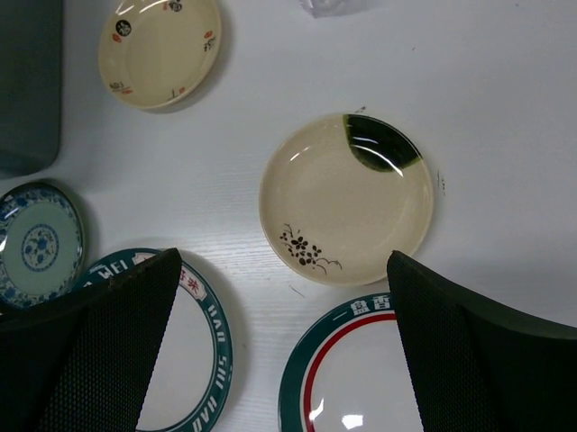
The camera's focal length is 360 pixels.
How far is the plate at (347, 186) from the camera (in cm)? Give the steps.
Physical span ≈ 14.9 cm
Opposite edges: (279, 256), (412, 144)
Apparent span = √((412 − 279)² + (256 − 144)²) = 174 px
Distance = focal length × physical span ÷ apparent span = 360 × 14.9 ÷ 174 = 30.8 cm
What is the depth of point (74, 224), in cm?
38.4
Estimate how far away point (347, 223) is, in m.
0.316
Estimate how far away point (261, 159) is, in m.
0.347
